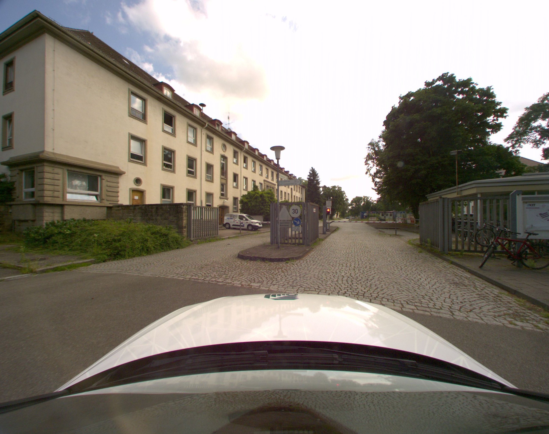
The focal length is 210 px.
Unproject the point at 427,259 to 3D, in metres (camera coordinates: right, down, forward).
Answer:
(5.42, 1.58, 7.45)

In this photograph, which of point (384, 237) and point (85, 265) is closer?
point (85, 265)

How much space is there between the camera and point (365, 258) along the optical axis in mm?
7586

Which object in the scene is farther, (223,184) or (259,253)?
(223,184)

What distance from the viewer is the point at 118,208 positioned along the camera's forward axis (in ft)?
47.0

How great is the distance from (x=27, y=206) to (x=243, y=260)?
558 inches

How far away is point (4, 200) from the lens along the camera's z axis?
1314 cm

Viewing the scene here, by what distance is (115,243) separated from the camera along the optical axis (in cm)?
847

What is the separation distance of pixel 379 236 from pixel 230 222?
15012mm

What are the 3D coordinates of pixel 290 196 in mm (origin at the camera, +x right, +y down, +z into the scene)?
(3211, -5246, 56618)

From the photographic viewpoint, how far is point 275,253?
298 inches

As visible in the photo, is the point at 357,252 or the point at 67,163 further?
the point at 67,163

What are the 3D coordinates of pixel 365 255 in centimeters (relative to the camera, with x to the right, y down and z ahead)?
(348, 155, 818)

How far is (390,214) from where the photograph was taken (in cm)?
6650

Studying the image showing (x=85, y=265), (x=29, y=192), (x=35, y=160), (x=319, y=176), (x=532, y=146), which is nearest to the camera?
(x=85, y=265)

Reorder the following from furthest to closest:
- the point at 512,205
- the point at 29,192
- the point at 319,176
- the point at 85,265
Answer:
the point at 319,176 > the point at 29,192 > the point at 85,265 > the point at 512,205

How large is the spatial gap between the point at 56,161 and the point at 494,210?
21.5 meters

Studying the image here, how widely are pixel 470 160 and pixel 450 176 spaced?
340cm

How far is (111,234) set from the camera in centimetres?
906

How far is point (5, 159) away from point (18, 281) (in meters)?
14.2

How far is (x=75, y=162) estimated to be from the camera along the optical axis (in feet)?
41.5

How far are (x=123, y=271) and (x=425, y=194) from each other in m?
32.6

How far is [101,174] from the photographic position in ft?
46.2
